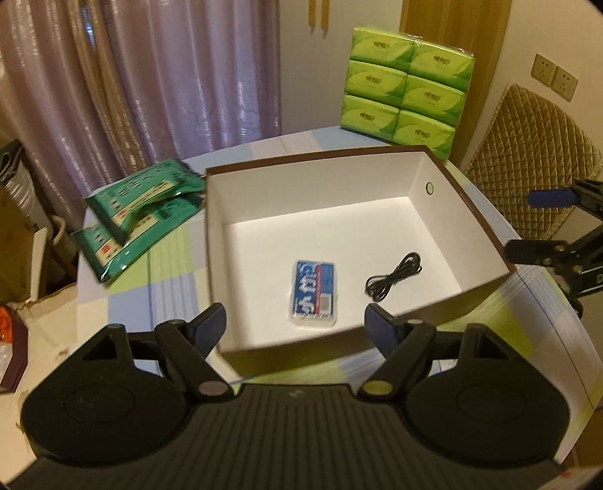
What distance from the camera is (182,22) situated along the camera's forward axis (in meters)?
0.871

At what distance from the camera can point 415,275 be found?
39.2 cm

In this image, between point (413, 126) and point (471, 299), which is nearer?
point (471, 299)

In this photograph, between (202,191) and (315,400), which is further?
(202,191)

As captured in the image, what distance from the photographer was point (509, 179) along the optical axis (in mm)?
749

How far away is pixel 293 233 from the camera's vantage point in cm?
43.8

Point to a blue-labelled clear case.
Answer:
[314,292]

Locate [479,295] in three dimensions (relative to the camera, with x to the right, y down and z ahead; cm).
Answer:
(22.3, 6.8, 28.3)

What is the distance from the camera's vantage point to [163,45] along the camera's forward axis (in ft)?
3.062

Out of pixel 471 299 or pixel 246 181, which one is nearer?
pixel 471 299

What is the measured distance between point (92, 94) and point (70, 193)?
0.571 metres

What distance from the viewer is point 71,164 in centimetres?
103.9

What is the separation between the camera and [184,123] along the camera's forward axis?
1286 millimetres

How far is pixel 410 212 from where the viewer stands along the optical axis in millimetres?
469

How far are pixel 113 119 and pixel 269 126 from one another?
0.848 metres

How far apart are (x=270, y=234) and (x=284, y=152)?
0.222 meters

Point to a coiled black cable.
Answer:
[394,277]

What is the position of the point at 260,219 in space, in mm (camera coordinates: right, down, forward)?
(-57, -33, 452)

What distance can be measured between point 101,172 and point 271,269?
1.289m
